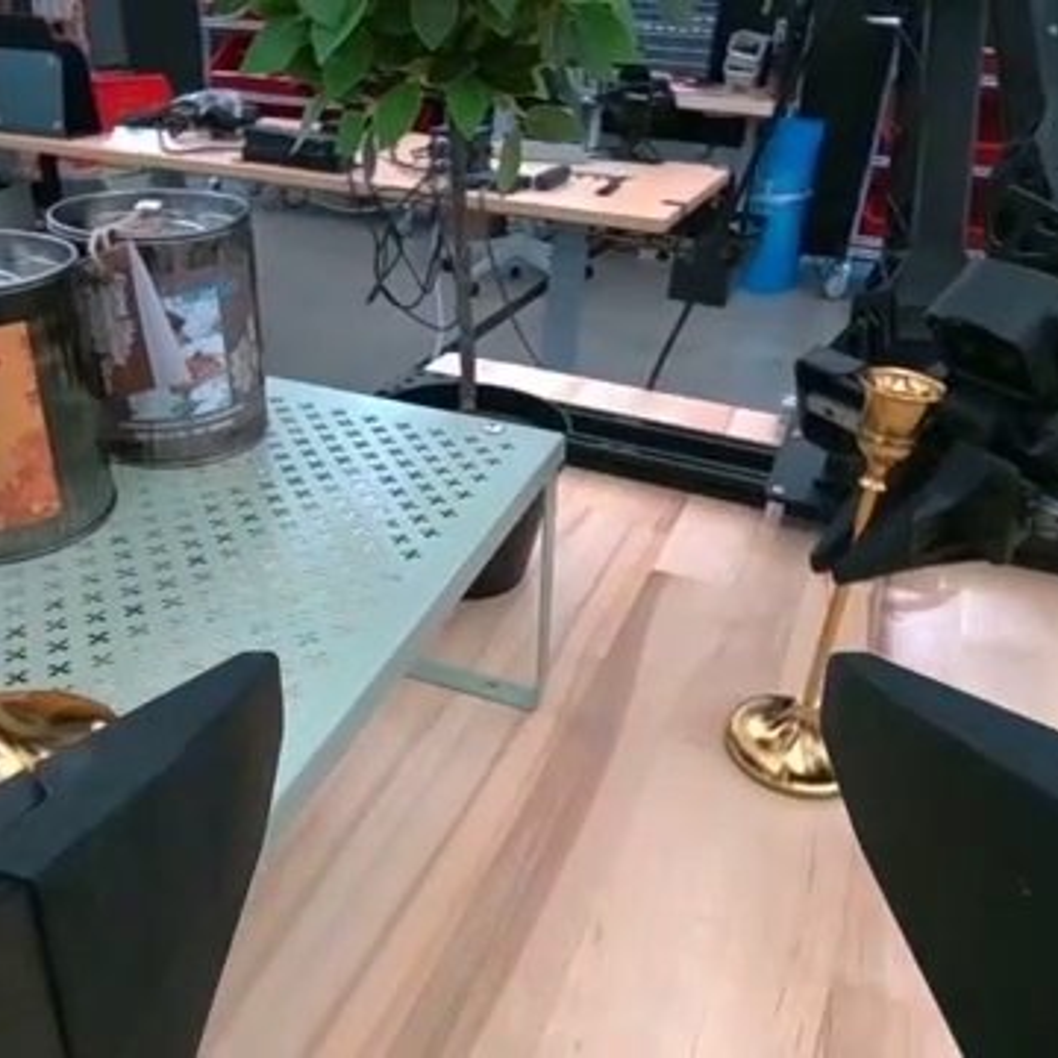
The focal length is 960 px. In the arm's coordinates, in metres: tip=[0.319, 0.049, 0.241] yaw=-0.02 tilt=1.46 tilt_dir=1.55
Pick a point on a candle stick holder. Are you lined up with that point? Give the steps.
Candle stick holder: at (777, 745)
Going straight down, the gripper lands: below the image
Offset right in the image ≈ 0.150 m
Offset up in the image ≈ 0.278 m
Image right, in the arm's axes = (cos(yaw), sin(yaw)) = (cos(-0.02), sin(-0.02)) = (1.000, -0.020)
Image up, in the arm's axes = (-sin(yaw), cos(yaw)) = (0.020, 1.000)
Move = offset right * image right + offset up * image up = 0.150 * (1.000, -0.020) + 0.278 * (0.020, 1.000) = (0.156, 0.275) m
New position = tip + move = (0.319, 0.049) + (0.156, 0.275) = (0.475, 0.324) m
Distance to move = sqrt(0.156^2 + 0.275^2) = 0.316 m
Lined up (within 0.02 m)? 0.316 >= 0.02, so no
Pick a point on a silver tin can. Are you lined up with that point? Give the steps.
Silver tin can: at (168, 312)
Going straight down, the gripper lands: below the image
Offset right in the image ≈ -0.121 m
Offset up in the image ≈ 0.250 m
Image right, in the arm's axes = (cos(yaw), sin(yaw)) = (cos(-0.02), sin(-0.02)) = (1.000, -0.020)
Image up, in the arm's axes = (-sin(yaw), cos(yaw)) = (0.020, 1.000)
Move = offset right * image right + offset up * image up = -0.121 * (1.000, -0.020) + 0.250 * (0.020, 1.000) = (-0.116, 0.252) m
New position = tip + move = (0.319, 0.049) + (-0.116, 0.252) = (0.203, 0.301) m
Distance to move = sqrt((-0.116)^2 + 0.252^2) = 0.277 m
Lined up (within 0.02 m)? 0.277 >= 0.02, so no
